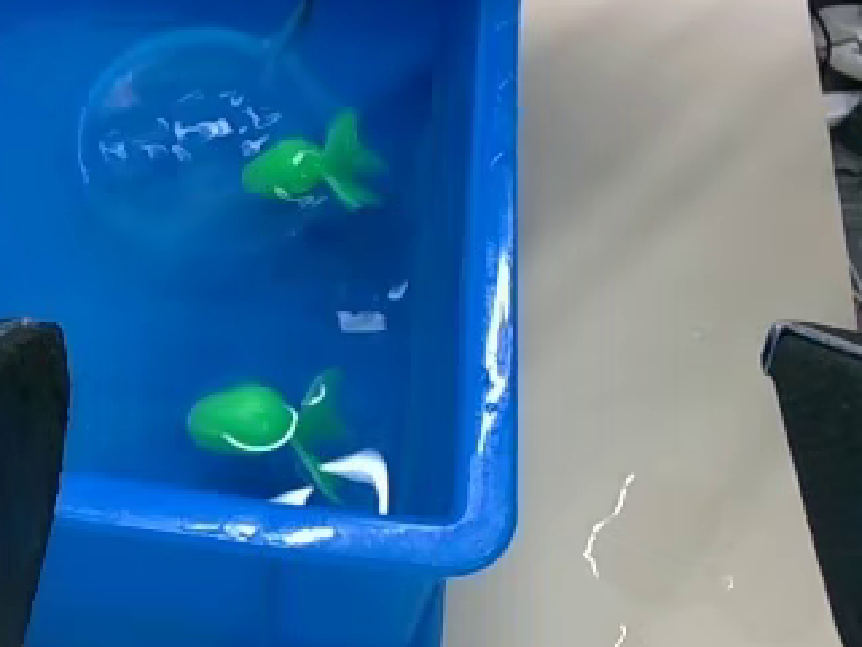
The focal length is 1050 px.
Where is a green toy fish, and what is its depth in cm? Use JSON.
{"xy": [248, 420], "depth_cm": 22.1}
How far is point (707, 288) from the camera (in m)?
0.290
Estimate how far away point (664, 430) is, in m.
0.256
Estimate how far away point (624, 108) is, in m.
0.336
